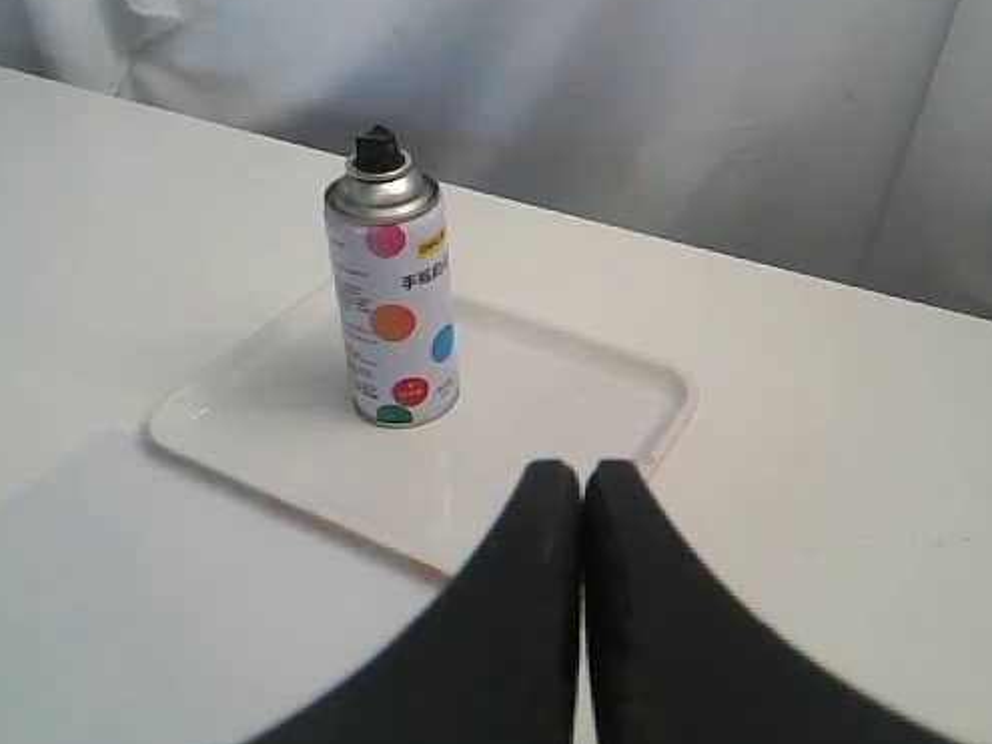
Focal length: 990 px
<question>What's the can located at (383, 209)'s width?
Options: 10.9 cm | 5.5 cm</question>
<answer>5.5 cm</answer>
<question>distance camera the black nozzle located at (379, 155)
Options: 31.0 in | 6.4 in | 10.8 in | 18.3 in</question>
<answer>18.3 in</answer>
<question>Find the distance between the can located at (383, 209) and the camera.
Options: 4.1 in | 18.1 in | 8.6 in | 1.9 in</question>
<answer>18.1 in</answer>
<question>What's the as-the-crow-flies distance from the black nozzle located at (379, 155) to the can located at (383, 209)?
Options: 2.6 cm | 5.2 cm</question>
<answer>2.6 cm</answer>
